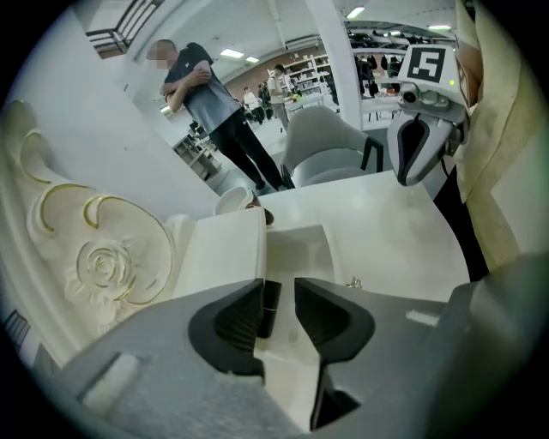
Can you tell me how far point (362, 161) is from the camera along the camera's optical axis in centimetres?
68.0

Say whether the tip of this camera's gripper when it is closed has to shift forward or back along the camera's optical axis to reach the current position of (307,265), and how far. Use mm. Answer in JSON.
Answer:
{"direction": "forward", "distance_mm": 68}

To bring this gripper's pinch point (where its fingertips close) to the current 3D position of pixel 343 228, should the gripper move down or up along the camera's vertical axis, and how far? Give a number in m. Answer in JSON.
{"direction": "up", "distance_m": 0.035}

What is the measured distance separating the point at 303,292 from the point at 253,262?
2.45 inches

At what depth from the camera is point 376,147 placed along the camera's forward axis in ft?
1.649

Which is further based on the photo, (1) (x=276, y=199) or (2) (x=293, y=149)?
(2) (x=293, y=149)

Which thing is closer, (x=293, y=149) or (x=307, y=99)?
(x=293, y=149)

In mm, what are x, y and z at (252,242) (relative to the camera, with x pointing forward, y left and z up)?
(144, 27, -28)

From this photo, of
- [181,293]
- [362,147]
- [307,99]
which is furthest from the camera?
[307,99]

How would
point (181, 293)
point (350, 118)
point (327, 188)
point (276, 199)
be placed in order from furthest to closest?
point (350, 118) > point (276, 199) > point (327, 188) > point (181, 293)

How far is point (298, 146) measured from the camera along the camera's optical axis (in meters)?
0.686

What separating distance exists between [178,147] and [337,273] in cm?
392.9

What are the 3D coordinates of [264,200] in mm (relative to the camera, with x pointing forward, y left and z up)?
(314, 28, 42)

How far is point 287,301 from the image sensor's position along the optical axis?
16.1 cm

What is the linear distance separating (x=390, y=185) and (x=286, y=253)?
23.8 cm

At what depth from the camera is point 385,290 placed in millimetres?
127

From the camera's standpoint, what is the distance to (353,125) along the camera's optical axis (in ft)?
4.931

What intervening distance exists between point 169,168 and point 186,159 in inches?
139.74

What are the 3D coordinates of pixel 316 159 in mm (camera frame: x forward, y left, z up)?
(768, -261, 375)

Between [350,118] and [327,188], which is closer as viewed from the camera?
[327,188]

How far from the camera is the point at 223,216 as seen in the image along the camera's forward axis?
0.624 feet

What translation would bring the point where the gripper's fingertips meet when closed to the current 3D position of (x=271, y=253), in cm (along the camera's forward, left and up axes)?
(9.1, 1.5, -0.4)

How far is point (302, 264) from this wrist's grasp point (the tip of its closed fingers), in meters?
0.079

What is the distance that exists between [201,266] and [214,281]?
3.5 cm

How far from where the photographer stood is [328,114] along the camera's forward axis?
58.1 cm

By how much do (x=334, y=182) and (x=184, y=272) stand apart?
0.319m

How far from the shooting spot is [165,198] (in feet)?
0.590
